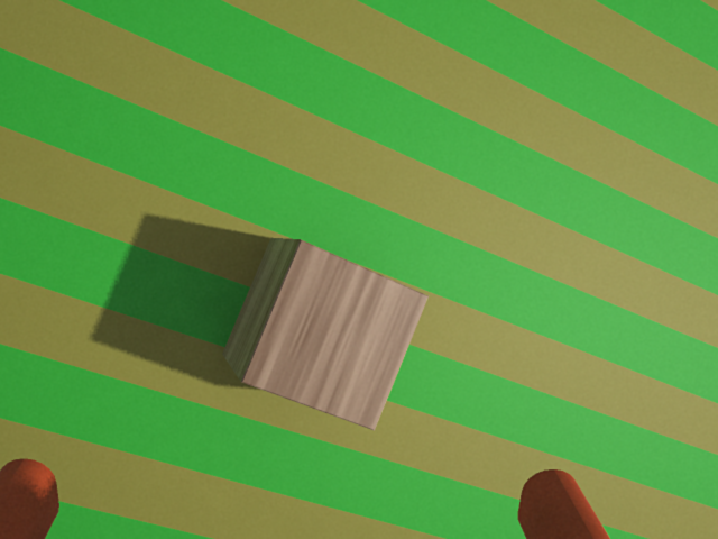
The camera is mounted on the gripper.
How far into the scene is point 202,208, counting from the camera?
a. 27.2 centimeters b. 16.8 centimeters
a
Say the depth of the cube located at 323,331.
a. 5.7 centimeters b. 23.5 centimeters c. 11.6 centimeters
b
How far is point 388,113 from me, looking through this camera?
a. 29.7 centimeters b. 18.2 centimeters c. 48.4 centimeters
a
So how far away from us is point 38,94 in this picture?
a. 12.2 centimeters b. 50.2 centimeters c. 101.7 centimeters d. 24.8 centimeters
d
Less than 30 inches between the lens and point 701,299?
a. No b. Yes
b
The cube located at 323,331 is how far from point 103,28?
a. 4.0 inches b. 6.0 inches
b
